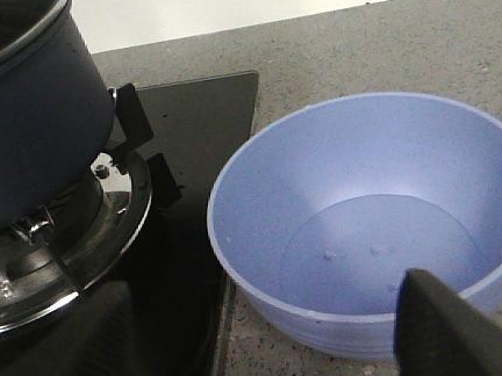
> How far is the light-blue bowl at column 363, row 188 laterally from where the fingertips are?
[a] 59 millimetres right [b] 59 millimetres left
[a]
> How far in front of the tool tip does the light-blue bowl sit along the gripper's axis, ignoring sideways offset?
[a] 109 millimetres [b] 206 millimetres
[b]
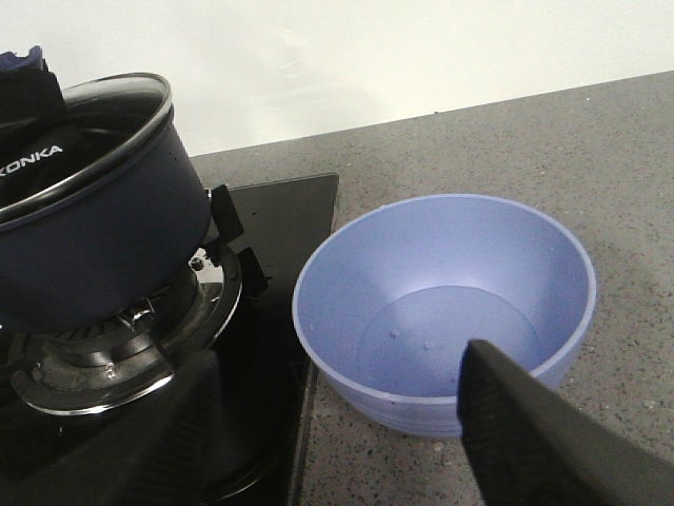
> How far is the light-blue bowl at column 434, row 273 laterally from where the fingertips are?
[a] 62 millimetres left [b] 62 millimetres right
[b]
> How far in front of the tool tip does the light-blue bowl sit along the gripper's axis, ignoring sideways offset?
[a] 85 millimetres [b] 132 millimetres [c] 317 millimetres [d] 204 millimetres
[d]
